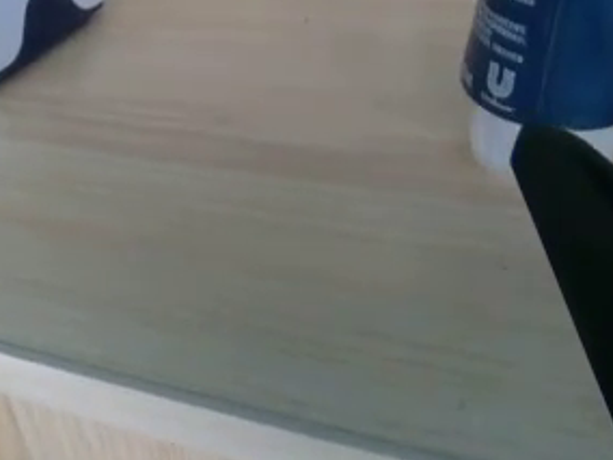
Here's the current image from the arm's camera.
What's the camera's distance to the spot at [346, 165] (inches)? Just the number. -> 11
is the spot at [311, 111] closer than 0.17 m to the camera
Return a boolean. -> False
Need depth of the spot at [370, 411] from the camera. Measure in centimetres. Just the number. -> 19
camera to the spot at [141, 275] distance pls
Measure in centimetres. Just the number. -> 23
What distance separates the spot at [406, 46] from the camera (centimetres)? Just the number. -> 35
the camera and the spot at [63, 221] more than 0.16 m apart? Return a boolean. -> True
